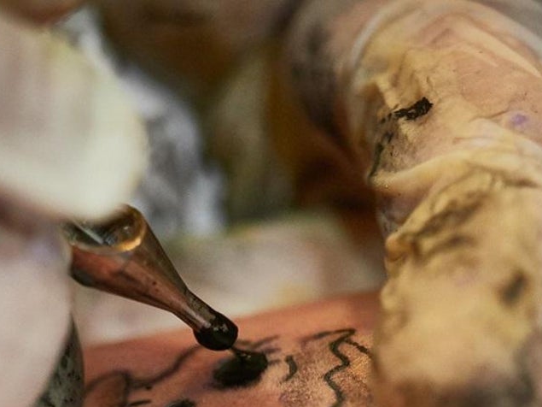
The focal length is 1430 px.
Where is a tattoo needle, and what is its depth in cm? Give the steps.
Pixel: (142, 273)
Opposite edges: (66, 221), (234, 343)
Size in pixels = √((234 - 66)² + (343 - 221)²) = 208 px
Actual size ≈ 2.2 cm
Depth = focal length · actual size / size in pixels = 1430 · 2.2 / 208 = 15.1 cm
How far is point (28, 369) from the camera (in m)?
0.131
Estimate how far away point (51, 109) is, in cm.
12.4
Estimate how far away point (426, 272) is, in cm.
14.0
